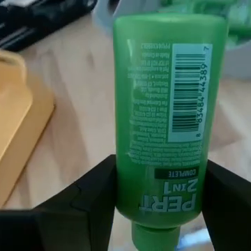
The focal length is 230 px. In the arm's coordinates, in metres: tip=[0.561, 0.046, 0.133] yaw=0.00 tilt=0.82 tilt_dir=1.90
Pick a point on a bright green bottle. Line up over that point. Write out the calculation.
Bright green bottle: pixel (167, 90)
Where the gripper would land: (157, 165)
Gap right in the image: about 0.014 m
Gap up in the image: about 0.013 m
Image right, in the arm's axes = (cos(yaw), sin(yaw)) = (cos(0.00), sin(0.00)) = (1.000, 0.000)
Image up, in the arm's axes = (-sin(yaw), cos(yaw)) = (0.000, 1.000)
Move = gap right * image right + gap up * image up = 0.014 * (1.000, 0.000) + 0.013 * (0.000, 1.000) = (0.014, 0.013) m
New position = tip + move = (0.561, 0.046) + (0.014, 0.013) = (0.575, 0.059) m
Distance to move = sqrt(0.014^2 + 0.013^2) = 0.019 m
Lined up to begin with (within 0.02 m)? 0.019 < 0.02, so yes
